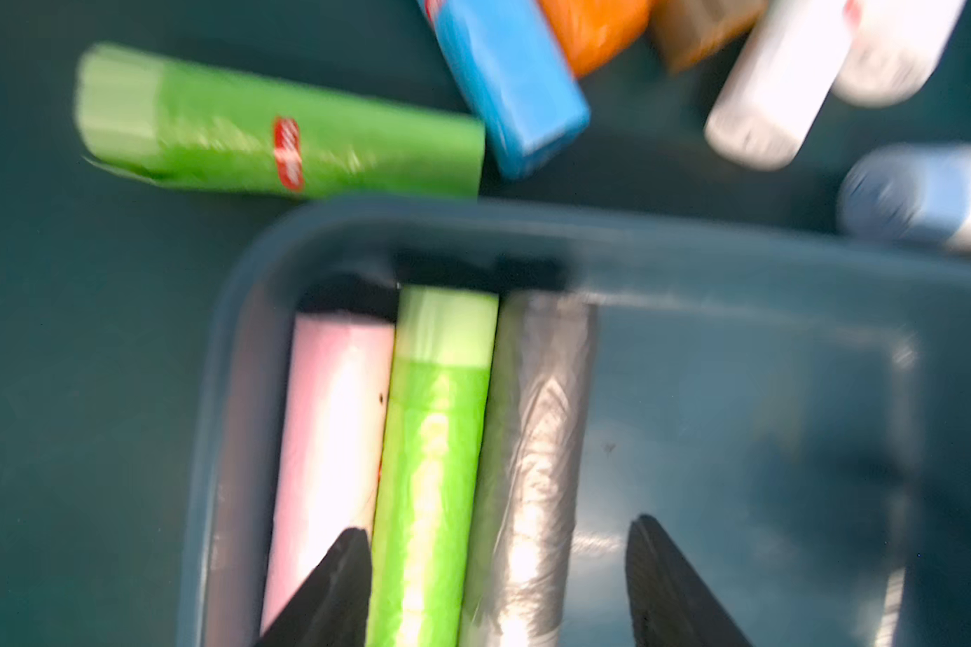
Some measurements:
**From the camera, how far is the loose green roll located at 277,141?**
Somewhere near 0.175 m.

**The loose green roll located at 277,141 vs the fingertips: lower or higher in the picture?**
In the picture, the loose green roll located at 277,141 appears higher than the fingertips.

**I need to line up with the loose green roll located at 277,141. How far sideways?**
Maybe 0.080 m to the left.

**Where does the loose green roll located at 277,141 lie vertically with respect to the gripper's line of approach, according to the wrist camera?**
Looks like 0.047 m up.

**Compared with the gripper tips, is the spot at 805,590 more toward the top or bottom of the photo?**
The spot at 805,590 is closer to the bottom edge than the gripper tips.

